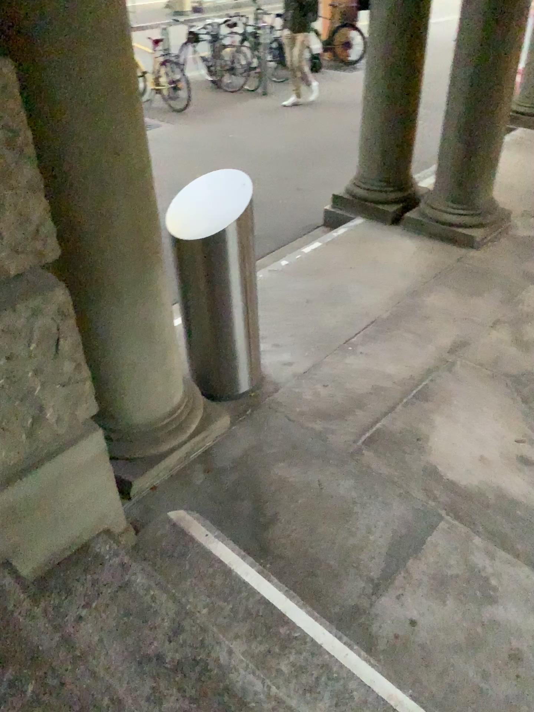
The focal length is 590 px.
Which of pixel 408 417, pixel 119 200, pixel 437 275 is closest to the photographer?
pixel 119 200

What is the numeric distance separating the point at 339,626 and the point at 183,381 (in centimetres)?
116

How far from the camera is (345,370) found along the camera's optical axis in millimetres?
3131

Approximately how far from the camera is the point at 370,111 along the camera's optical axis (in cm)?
439

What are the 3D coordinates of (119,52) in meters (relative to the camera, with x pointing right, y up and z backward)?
(-0.43, 0.88, -1.75)

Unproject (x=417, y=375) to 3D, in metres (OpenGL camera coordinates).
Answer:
(0.79, -0.14, -3.08)

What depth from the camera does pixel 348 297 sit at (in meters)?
3.73

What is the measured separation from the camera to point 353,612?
80.3 inches

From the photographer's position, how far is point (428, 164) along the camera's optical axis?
420 cm

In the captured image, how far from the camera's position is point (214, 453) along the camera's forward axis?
2668 mm

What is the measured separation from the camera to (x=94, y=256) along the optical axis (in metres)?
2.01

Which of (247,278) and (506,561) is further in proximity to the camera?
(247,278)

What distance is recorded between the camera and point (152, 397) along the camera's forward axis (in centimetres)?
244

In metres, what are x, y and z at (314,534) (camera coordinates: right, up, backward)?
(0.19, -0.73, -2.31)

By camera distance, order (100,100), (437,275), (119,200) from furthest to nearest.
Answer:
(437,275), (119,200), (100,100)

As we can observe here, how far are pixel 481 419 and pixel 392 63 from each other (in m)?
2.68

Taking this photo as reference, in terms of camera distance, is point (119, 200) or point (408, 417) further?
point (408, 417)

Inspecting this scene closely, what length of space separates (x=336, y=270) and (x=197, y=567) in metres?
2.49

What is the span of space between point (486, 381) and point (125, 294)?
1.90m

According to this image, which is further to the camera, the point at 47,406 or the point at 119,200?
the point at 119,200

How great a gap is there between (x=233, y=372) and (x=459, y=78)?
2.55 meters

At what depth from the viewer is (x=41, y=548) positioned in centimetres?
178

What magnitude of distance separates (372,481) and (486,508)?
0.46m
